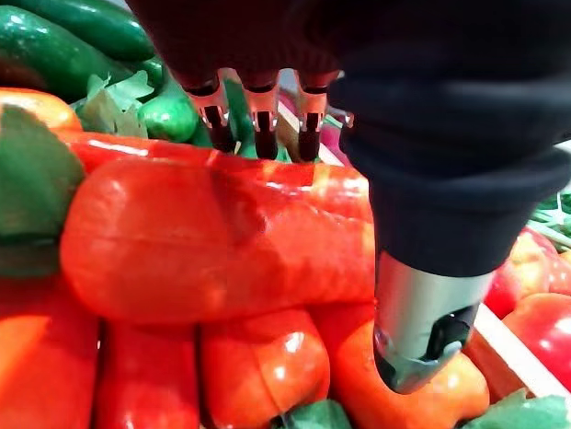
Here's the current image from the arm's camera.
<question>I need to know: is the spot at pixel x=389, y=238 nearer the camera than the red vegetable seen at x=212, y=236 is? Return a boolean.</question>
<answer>True</answer>
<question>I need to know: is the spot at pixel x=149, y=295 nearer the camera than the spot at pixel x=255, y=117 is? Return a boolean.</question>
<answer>True</answer>
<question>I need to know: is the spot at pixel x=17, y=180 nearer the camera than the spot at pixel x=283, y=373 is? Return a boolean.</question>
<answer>True</answer>
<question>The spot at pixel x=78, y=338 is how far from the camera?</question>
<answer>92 mm</answer>
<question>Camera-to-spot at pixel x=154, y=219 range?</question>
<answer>87 mm</answer>
